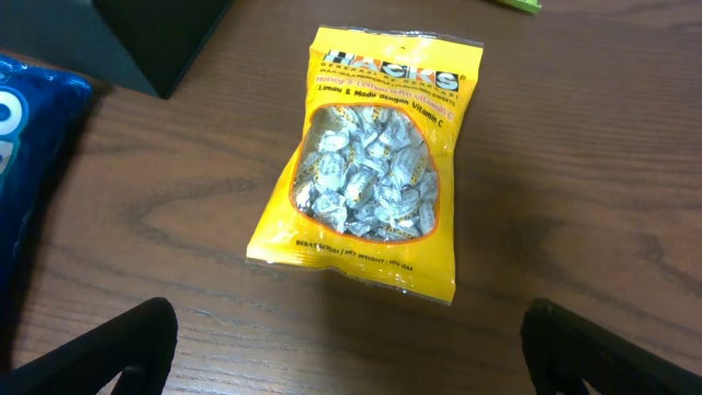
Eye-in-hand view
Which of the yellow sweet packet seen at (357,218) or the blue Oreo pack does not have the other one to its right, from the camera's view?
Answer: the yellow sweet packet
If a robot asked for the leftmost of the yellow sweet packet seen at (357,218) and the blue Oreo pack picked the yellow sweet packet seen at (357,218), did it make a mistake?
Answer: yes
